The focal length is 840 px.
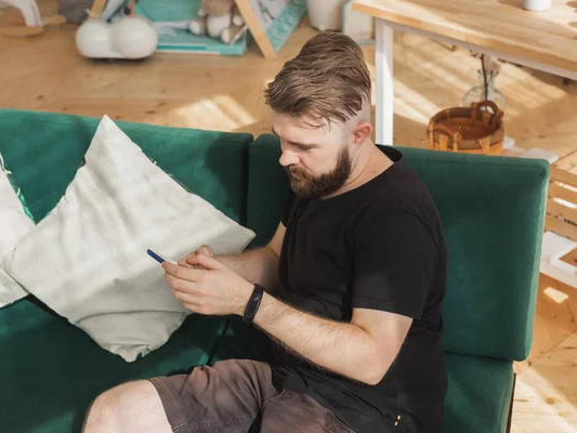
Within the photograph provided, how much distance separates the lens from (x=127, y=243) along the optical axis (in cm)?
217

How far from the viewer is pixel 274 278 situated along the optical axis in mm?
2035

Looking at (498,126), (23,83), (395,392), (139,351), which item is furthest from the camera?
(23,83)

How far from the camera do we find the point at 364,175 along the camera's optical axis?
70.4 inches

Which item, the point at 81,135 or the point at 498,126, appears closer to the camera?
the point at 81,135

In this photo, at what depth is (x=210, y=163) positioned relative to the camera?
86.4 inches

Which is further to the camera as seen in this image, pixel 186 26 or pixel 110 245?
pixel 186 26

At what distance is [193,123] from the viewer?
3977 mm

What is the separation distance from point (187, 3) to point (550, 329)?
3116mm

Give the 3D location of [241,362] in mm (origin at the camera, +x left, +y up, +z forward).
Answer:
(107, -333, 1928)

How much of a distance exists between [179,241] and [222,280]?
1.68ft

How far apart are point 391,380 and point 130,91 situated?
2.96m

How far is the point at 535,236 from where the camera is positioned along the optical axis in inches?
73.9

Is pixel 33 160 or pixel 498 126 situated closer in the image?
pixel 33 160

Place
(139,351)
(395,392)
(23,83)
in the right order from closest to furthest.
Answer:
(395,392) → (139,351) → (23,83)

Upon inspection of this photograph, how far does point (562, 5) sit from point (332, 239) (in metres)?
1.35

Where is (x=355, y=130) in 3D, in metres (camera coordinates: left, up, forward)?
(-0.14, 0.18, 1.73)

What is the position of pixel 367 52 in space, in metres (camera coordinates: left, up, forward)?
(-0.43, 0.89, 4.57)

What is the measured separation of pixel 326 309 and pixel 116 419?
0.50 metres

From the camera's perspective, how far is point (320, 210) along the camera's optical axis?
1.82m

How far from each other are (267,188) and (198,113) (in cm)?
205

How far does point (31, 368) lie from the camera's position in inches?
81.8

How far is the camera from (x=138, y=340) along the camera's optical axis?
2085 mm
